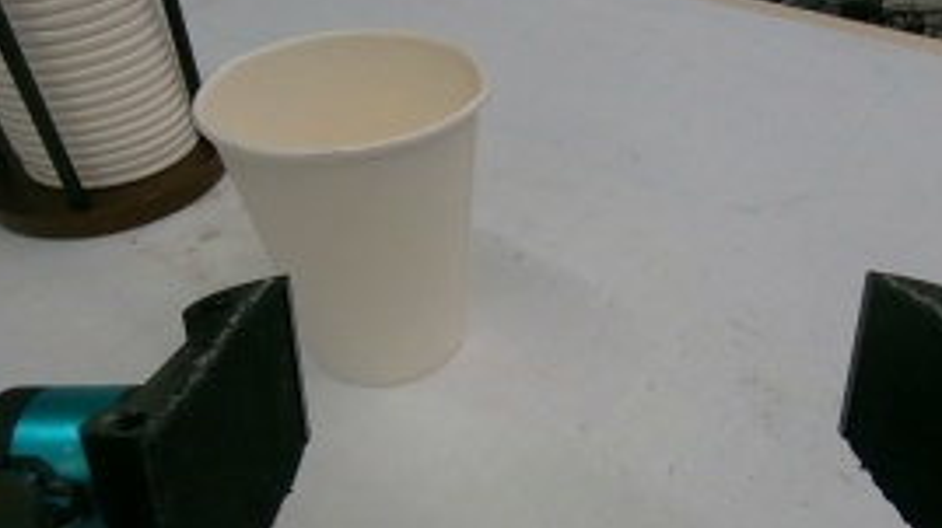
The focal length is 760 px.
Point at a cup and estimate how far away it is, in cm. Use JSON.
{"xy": [351, 208], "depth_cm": 19.1}
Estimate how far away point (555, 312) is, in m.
0.271
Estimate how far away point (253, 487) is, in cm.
9.3
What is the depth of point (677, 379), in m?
0.247
